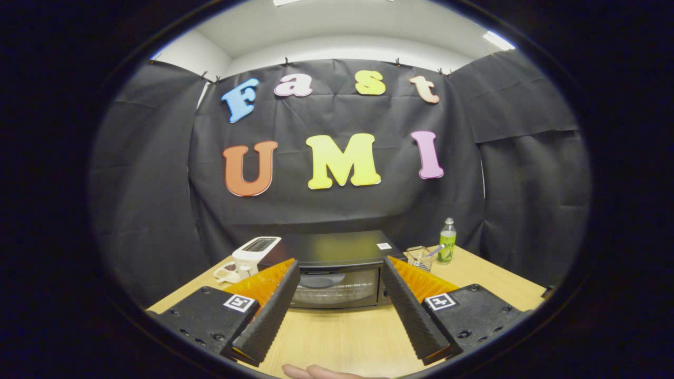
Q1. distance camera the toaster oven at column 337, row 270
A. 30 cm
B. 11 cm
C. 7 cm
D. 18 cm
A1. A

Q2. distance camera the point at column 324, row 132
A. 177 cm
B. 81 cm
A2. B

Q3. distance camera the white toaster at column 256, row 252
A. 13 cm
B. 24 cm
C. 43 cm
A3. C

Q4. distance camera the point at column 446, row 116
A. 81 cm
B. 162 cm
A4. A

Q5. distance camera the point at column 393, row 152
A. 83 cm
B. 55 cm
C. 184 cm
D. 123 cm
A5. A

Q6. distance camera the green bottle at column 447, row 241
A. 47 cm
B. 81 cm
A6. A

Q7. Can you tell me whether the point at column 393, row 321 or the point at column 357, row 151 is closer to the camera?
A. the point at column 393, row 321
B. the point at column 357, row 151
A7. A

Q8. Looking at this photo, what's the depth of the point at column 245, row 206?
A. 38 cm
B. 144 cm
C. 283 cm
D. 74 cm
A8. D

